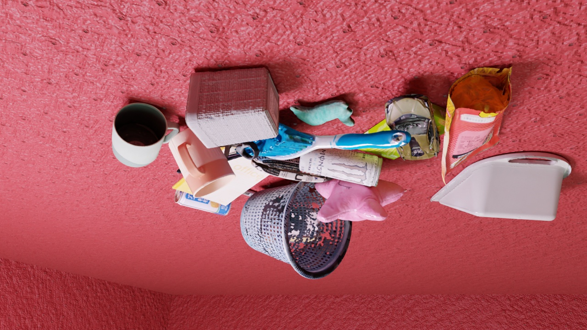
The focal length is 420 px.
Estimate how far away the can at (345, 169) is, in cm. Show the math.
Opposite edges: (300, 156), (380, 173)
True size: about 15.1 cm
Size in the image = sqrt((380 - 300)^2 + (173 - 156)^2) = 82 px
Depth = focal length * true size / size in the image = 420 * 15.1 / 82 = 77.3 cm
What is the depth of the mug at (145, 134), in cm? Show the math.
Opposite edges: (159, 109), (116, 158)
True size: about 11.3 cm
Size in the image = sqrt((159 - 116)^2 + (158 - 109)^2) = 65 px
Depth = focal length * true size / size in the image = 420 * 11.3 / 65 = 73.0 cm
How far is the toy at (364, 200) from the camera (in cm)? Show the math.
Opposite edges: (319, 193), (404, 190)
True size: about 16.7 cm
Size in the image = sqrt((404 - 319)^2 + (193 - 190)^2) = 85 px
Depth = focal length * true size / size in the image = 420 * 16.7 / 85 = 82.5 cm
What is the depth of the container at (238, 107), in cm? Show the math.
Opposite edges: (186, 107), (279, 107)
True size: about 13.6 cm
Size in the image = 279 - 186 = 93 px
Depth = focal length * true size / size in the image = 420 * 13.6 / 93 = 61.4 cm
